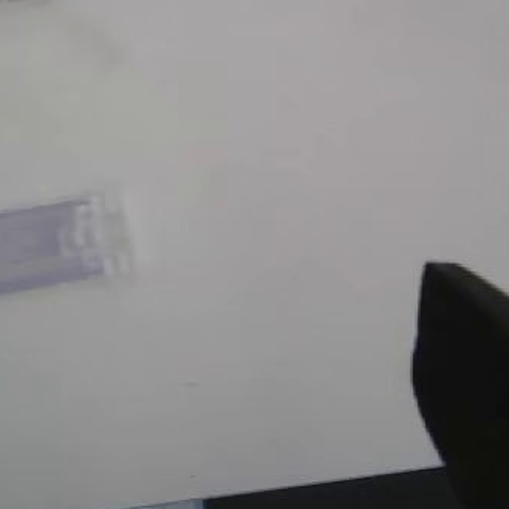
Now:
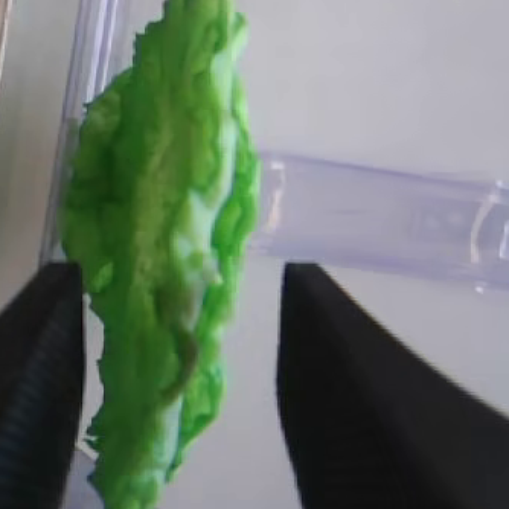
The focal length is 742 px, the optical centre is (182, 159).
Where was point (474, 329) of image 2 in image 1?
[70, 318]
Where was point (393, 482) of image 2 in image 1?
on the gripper
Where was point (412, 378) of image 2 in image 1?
on the gripper
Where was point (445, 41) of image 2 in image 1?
out of view
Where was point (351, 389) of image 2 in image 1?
on the gripper
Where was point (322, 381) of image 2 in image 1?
on the gripper
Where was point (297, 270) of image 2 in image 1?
on the gripper
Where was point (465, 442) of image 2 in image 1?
on the gripper
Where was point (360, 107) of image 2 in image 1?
out of view
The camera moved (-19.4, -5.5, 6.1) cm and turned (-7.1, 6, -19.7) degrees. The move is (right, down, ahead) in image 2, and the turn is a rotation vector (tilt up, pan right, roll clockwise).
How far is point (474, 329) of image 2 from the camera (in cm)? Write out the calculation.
In image 1: (70, 318)
Lens distortion: small
Without the rotation = (70, 318) rotated by (7.1, -6, 19.7) degrees = (-40, 168)
Parallax in x = -40 − 474 = -514 px
Pixels from centre = -40 − 182 = -222 px
Depth = (focal length × move right − pixels from centre × move ahead) ÷ parallax = (742 × (-19.4) − (-222) × 6.1) ÷ (-514) = (-14394.8 − (-1354.2)) ÷ (-514) = -13040.6 ÷ (-514) = 25.4 cm
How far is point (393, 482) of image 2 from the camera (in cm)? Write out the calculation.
In image 1: it moves with the camera, so can't triangulate
Depth ≈ 6.6 cm
